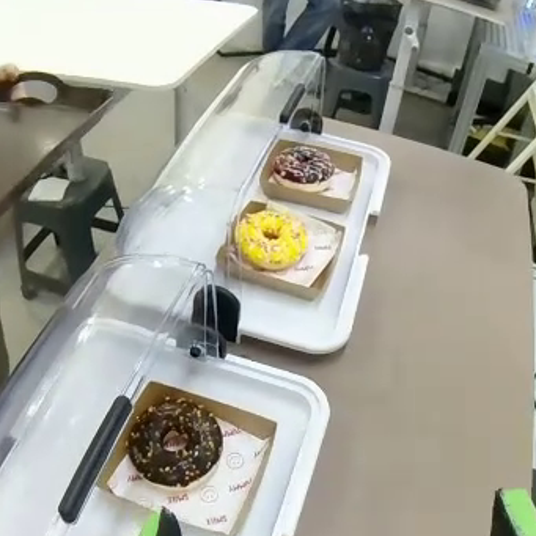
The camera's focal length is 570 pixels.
1. The donut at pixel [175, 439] stays where it is. Does the cardboard box at pixel [346, 162] need to be moved left or right to reach it?
Left.
2. Imagine the robot picked up the donut and placed it at the cardboard box at pixel [346, 162]. Would it have moved the object closer to the camera or farther from the camera?
Farther.
3. Estimate the width of the donut: is it below 20cm?
Yes.
4. The direction from the cardboard box at pixel [346, 162] to the donut in the image: down or up?
Down.
